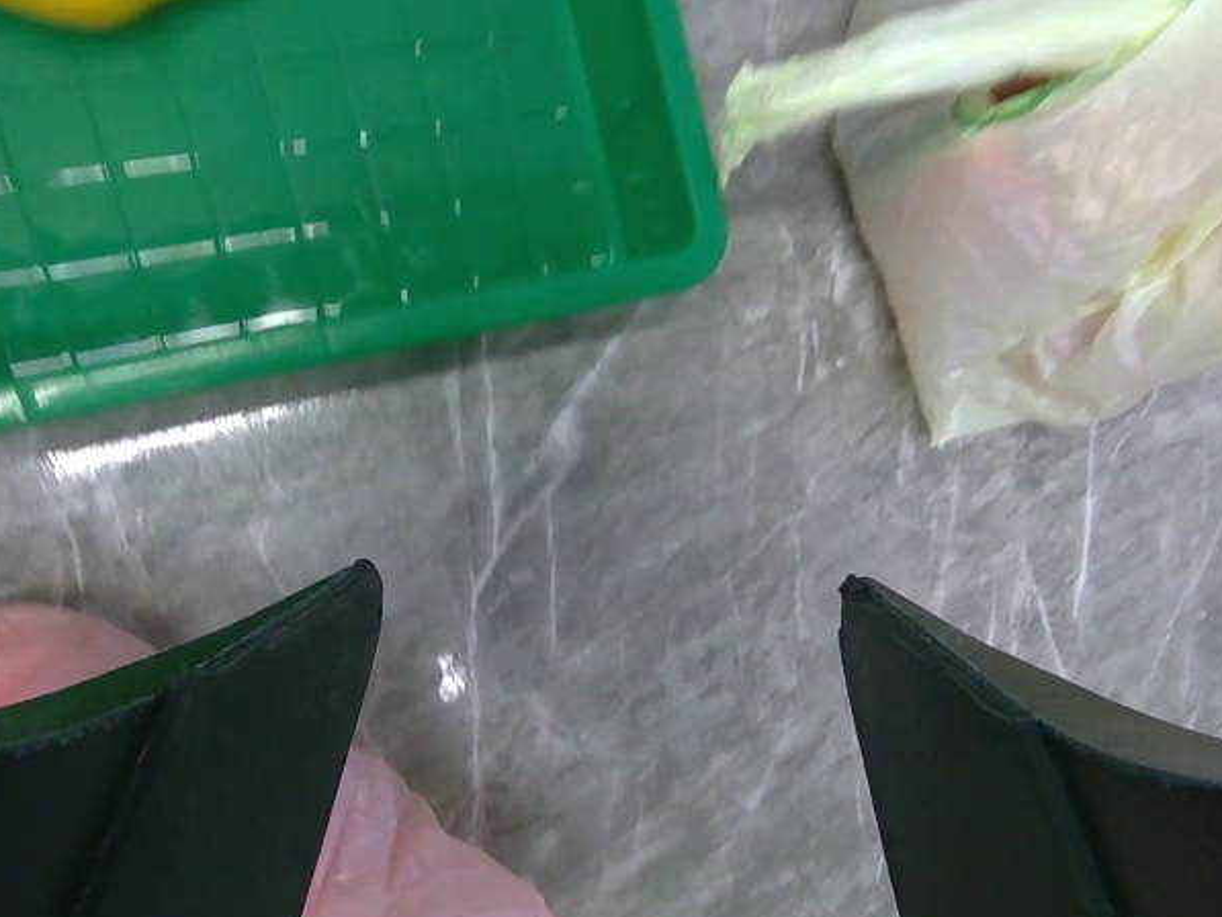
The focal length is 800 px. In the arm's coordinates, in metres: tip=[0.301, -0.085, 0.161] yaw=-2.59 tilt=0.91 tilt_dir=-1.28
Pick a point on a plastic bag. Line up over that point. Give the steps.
Plastic bag: at (412, 903)
Spot straight below the gripper: (498, 537)
Offset right in the picture ≈ -0.032 m
Offset up in the picture ≈ -0.099 m
Picture right, in the arm's axes = (cos(yaw), sin(yaw)) = (cos(-2.59), sin(-2.59)) = (-0.852, -0.524)
Picture up, in the arm's axes = (-sin(yaw), cos(yaw)) = (0.524, -0.852)
Move = offset right * picture right + offset up * picture up = -0.032 * (-0.852, -0.524) + (-0.099) * (0.524, -0.852) = (-0.025, 0.101) m
New position = tip + move = (0.301, -0.085) + (-0.025, 0.101) = (0.276, 0.016) m
Length of the move = sqrt((-0.025)^2 + 0.101^2) = 0.104 m
Already lined up (within 0.02 m)? 0.104 >= 0.02, so no
